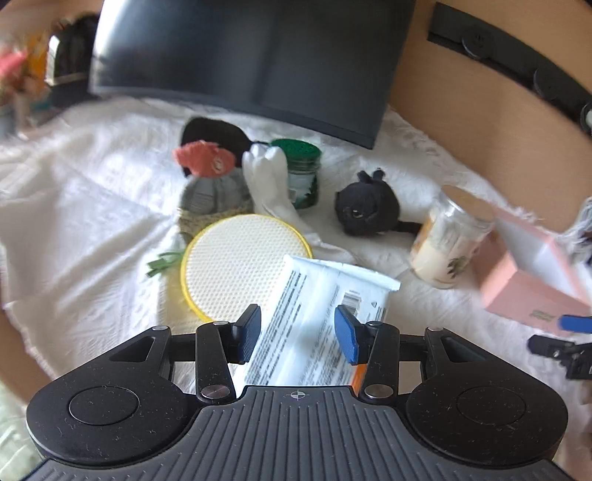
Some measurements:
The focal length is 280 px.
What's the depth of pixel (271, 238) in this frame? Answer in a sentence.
The picture puts pixel (271, 238) at a depth of 9 inches.
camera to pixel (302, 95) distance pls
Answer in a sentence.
Pixel (302, 95) is at a depth of 15 inches.
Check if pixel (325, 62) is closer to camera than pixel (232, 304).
No.
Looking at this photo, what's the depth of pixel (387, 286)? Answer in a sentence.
From the lens, pixel (387, 286) is about 7 inches away.
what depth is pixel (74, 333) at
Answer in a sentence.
The scene depth at pixel (74, 333) is 6 inches.
